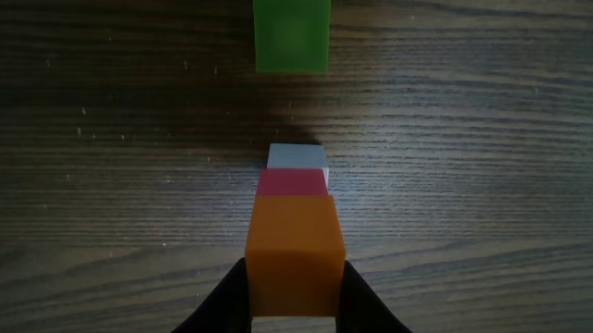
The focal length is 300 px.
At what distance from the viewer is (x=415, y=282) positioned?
185 millimetres

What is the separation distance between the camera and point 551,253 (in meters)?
0.178

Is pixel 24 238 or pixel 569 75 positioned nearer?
pixel 569 75

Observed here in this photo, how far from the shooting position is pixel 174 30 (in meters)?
0.125

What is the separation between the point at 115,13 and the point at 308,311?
0.135 meters

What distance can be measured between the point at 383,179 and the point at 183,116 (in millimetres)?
104

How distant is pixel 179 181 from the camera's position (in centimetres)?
15.4

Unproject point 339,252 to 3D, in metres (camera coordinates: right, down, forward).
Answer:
(0.013, 0.023, 0.081)

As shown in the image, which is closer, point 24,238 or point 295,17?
point 295,17

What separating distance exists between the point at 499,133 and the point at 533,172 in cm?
3.2

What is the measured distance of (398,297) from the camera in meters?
0.190

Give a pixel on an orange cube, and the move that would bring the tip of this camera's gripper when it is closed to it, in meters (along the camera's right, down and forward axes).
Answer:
(295, 244), offset (0.001, -0.015, -0.015)

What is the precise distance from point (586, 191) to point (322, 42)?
0.170m

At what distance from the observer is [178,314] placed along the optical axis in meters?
0.192

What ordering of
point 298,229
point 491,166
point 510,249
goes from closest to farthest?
point 298,229
point 491,166
point 510,249

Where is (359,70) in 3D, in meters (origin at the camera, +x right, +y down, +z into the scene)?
(0.031, -0.043, 0.133)

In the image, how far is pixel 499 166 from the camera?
154 mm

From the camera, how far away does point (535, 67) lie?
13.4 centimetres
